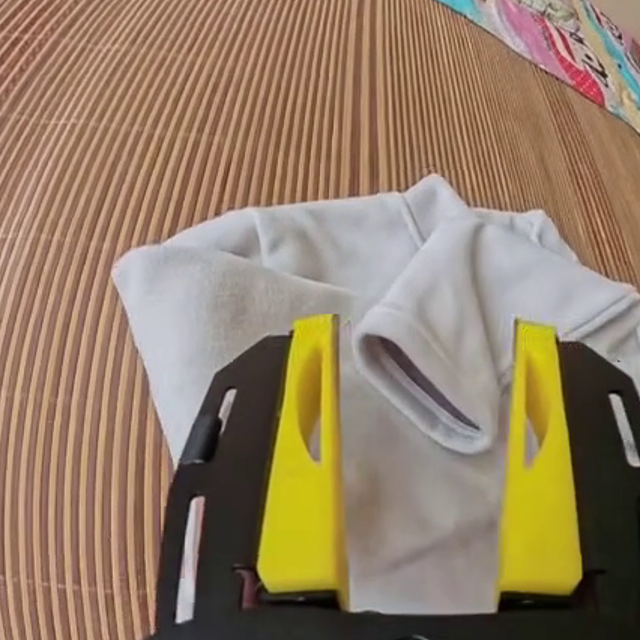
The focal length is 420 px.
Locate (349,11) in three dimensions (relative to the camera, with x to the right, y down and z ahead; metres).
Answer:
(0.020, -0.528, 0.626)

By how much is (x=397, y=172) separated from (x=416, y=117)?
131mm

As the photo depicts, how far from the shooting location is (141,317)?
0.978 feet

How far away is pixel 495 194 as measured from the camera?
564 millimetres

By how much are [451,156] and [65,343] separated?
519mm

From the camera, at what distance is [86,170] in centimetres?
37.9

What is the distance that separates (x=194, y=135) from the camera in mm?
431

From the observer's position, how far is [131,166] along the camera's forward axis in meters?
0.395

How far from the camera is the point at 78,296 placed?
336 mm

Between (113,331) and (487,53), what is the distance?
86.7 cm

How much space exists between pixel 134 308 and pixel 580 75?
1.308m

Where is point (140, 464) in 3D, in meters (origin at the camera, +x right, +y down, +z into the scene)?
(-0.139, 0.105, 0.302)

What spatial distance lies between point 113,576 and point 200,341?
184mm

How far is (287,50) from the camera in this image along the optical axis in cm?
52.9

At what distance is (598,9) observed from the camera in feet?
4.744

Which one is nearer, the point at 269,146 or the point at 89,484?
the point at 89,484

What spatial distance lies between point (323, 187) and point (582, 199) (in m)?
0.520

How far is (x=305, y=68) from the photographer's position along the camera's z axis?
1.730 feet

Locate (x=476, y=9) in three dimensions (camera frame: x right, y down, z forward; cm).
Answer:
(35.3, -80.9, 87.6)

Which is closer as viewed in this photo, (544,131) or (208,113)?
(208,113)

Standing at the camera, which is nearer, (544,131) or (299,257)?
(299,257)

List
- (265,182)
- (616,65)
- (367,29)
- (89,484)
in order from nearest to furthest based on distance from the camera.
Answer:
(89,484) < (265,182) < (367,29) < (616,65)

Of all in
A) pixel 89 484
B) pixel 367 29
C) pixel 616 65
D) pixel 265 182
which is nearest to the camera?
pixel 89 484
